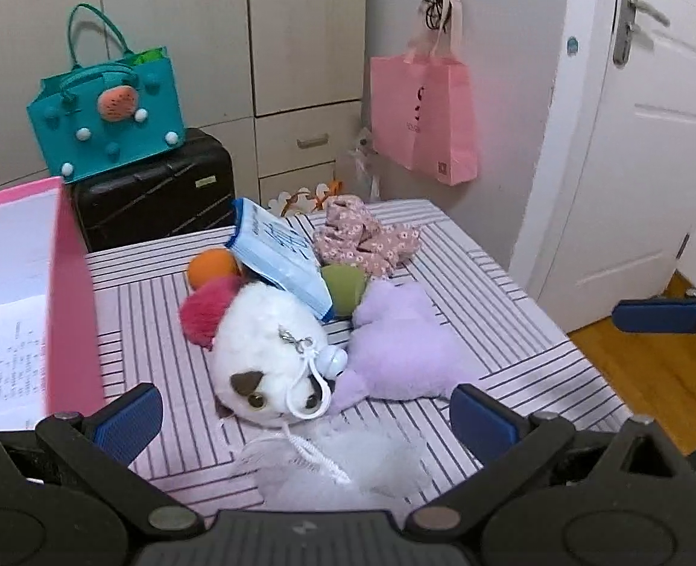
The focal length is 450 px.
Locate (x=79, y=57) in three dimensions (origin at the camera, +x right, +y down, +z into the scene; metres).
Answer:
(-0.577, -0.503, 0.768)

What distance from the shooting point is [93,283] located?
14.16 inches

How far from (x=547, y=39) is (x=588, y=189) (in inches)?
14.38

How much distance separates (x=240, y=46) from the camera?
38.47 inches

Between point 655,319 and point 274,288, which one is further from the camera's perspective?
point 274,288

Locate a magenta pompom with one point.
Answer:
(209, 312)

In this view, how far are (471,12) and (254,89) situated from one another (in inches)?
22.73

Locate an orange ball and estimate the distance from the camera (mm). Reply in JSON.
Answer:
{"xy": [209, 267], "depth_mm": 341}

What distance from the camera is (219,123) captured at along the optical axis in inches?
42.16

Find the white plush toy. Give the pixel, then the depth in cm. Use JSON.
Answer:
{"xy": [263, 345], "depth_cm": 24.2}

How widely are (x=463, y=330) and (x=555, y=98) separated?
58.8 cm

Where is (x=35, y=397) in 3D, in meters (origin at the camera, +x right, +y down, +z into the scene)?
(-0.218, 0.083, 0.254)

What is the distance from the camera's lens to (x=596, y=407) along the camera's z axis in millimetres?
293

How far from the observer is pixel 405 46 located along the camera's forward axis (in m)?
1.03

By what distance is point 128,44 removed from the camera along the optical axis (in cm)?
82.1

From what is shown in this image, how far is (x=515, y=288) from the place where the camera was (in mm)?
398

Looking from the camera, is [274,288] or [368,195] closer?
[274,288]

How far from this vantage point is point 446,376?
28.1 cm

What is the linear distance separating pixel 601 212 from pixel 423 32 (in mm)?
595

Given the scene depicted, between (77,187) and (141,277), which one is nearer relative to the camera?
(141,277)

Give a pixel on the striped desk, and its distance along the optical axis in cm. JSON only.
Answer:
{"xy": [152, 333], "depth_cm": 32.2}

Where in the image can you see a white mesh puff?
(345, 466)
